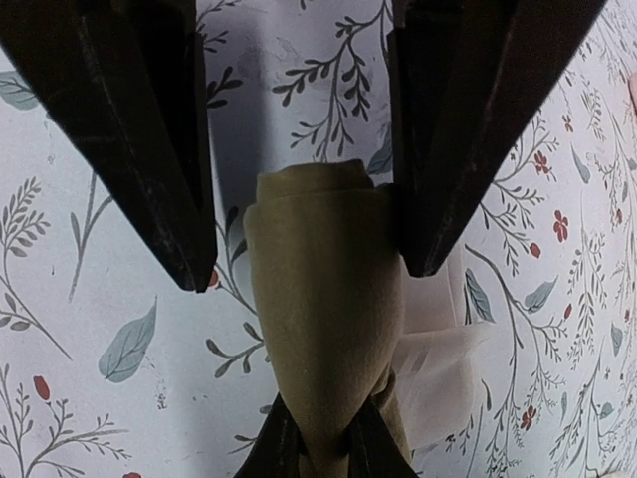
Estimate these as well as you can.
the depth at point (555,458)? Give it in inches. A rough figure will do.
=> Relative to the camera, point (555,458) sits at a depth of 6 in.
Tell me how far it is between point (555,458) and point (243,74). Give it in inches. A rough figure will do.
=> As the crow flies, point (555,458) to point (243,74) is 11 in.
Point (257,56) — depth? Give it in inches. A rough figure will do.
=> The z-distance from the camera to point (257,56) is 4 in.
